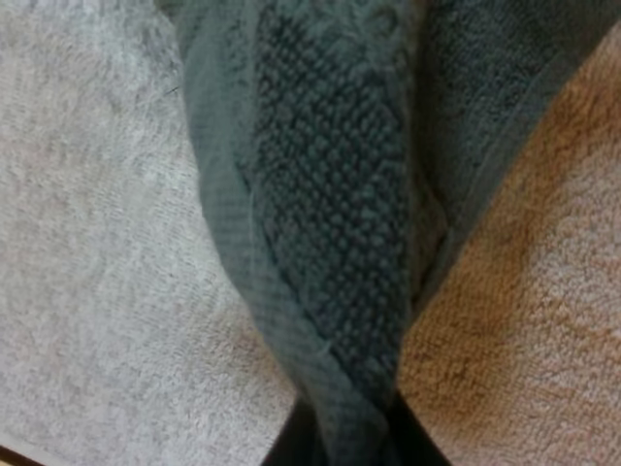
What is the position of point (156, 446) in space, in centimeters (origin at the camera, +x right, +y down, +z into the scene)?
(-6.0, 7.6, 22.3)

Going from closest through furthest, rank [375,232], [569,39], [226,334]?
[375,232] < [569,39] < [226,334]

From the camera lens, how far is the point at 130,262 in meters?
0.208

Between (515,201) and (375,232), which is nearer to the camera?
(375,232)

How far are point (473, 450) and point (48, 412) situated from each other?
0.157 m

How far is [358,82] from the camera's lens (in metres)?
0.116

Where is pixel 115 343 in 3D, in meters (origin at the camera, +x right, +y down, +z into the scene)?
(-0.073, 0.037, 0.215)

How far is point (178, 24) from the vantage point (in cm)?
18.6

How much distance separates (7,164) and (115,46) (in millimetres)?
56

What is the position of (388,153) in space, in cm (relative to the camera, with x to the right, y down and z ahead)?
(1.4, -1.7, 11.3)

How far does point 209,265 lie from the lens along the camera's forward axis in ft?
0.675

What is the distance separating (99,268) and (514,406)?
153 mm

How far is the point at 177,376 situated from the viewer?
0.707ft

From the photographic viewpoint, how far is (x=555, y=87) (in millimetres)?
187

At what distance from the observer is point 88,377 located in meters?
0.218

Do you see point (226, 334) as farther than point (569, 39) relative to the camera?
Yes

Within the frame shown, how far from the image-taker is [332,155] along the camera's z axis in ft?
0.370

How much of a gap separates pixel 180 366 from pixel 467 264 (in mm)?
108

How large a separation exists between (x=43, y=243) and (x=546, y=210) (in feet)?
0.562

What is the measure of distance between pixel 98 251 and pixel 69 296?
0.020m

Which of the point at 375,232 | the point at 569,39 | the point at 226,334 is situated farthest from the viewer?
the point at 226,334

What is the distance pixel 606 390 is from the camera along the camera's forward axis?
0.672 feet

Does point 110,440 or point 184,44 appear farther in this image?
point 110,440
